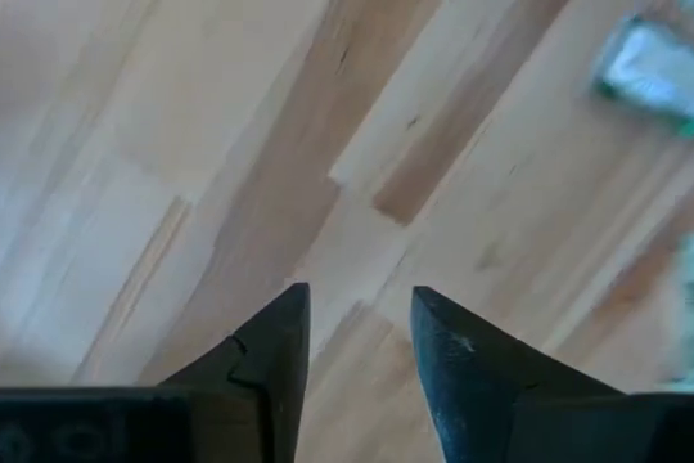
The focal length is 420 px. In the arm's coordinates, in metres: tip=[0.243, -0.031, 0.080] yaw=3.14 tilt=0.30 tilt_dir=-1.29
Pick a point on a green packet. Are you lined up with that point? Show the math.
Green packet: at (661, 72)
Where the gripper would land: (366, 264)
Error right in the picture ≈ 0.122 m
Error up in the picture ≈ 0.081 m
Picture right, in the arm's axes = (cos(yaw), sin(yaw)) = (cos(3.14), sin(3.14)) = (-1.000, 0.002)
Picture up, in the arm's axes = (-sin(yaw), cos(yaw)) = (-0.002, -1.000)
Move = error right × picture right + error up × picture up = 0.122 × (-1.000, 0.002) + 0.081 × (-0.002, -1.000) = (-0.122, -0.081) m
New position = tip + move = (0.243, -0.031) + (-0.122, -0.081) = (0.121, -0.112) m
Distance to move = √((-0.122)² + (-0.081)²) = 0.146 m
Lined up (within 0.02 m)? 0.146 ≥ 0.02, so no
